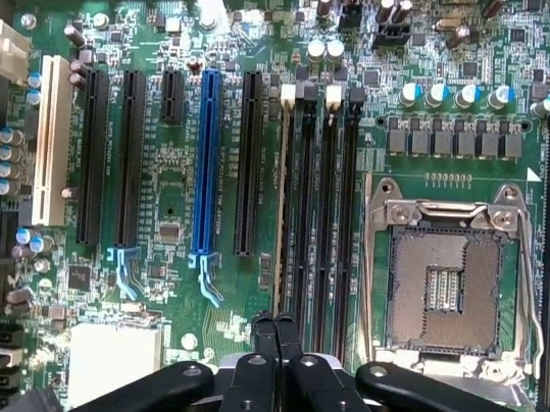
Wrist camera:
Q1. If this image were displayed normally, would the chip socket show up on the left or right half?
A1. Right.

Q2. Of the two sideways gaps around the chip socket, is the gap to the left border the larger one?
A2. Yes.

